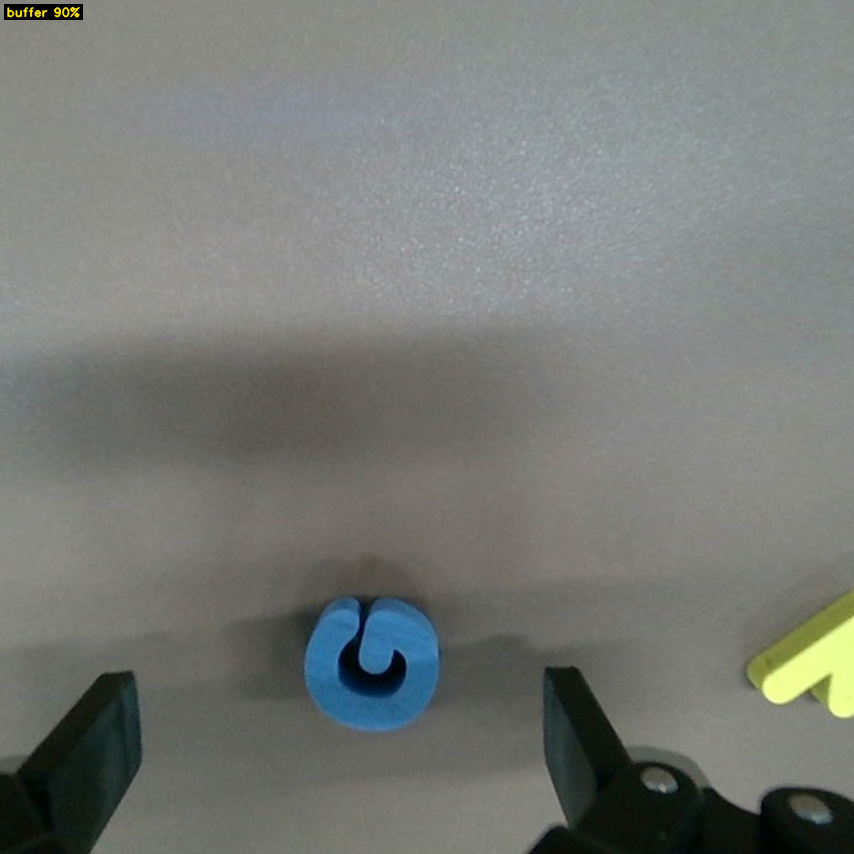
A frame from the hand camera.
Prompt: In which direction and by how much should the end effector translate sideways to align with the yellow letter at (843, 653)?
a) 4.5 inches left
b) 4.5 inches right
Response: b

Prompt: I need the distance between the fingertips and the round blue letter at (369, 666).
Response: 0.4 inches

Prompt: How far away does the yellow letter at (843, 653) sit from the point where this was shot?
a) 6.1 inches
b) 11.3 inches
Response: a

